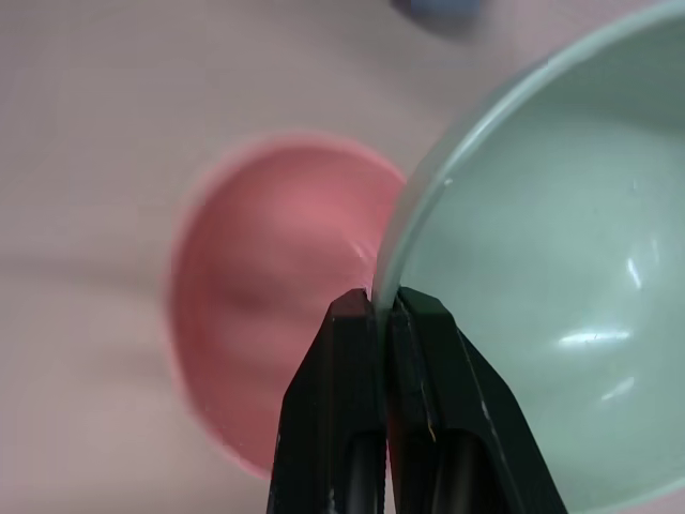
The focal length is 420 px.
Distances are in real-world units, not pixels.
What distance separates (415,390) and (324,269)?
163mm

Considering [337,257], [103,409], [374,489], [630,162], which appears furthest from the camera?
[337,257]

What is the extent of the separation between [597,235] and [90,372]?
0.620 feet

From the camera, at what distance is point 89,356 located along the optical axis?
0.168m

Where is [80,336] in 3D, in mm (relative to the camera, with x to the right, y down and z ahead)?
(-103, 32, 168)

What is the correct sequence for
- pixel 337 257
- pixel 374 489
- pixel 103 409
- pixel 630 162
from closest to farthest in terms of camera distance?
pixel 374 489 < pixel 630 162 < pixel 103 409 < pixel 337 257

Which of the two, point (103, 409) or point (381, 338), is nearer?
point (381, 338)

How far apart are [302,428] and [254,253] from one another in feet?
0.495

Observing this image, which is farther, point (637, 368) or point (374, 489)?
point (637, 368)

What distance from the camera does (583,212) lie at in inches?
4.77

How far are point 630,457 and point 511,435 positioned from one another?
10.8cm

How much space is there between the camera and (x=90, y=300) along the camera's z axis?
6.76 inches

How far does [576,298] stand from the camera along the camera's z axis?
0.131 m

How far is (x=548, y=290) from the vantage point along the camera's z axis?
0.128 metres

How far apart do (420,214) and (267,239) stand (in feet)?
0.461

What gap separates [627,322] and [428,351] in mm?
102

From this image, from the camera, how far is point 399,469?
6.6cm

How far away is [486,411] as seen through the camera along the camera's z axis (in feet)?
0.203

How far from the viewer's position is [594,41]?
0.227 feet

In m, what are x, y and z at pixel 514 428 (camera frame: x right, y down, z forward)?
(0.026, 0.025, 0.061)

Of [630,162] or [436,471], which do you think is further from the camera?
[630,162]

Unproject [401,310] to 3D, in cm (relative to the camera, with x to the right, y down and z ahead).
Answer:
(1.2, 1.0, 8.0)

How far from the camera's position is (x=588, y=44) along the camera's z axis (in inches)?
2.71
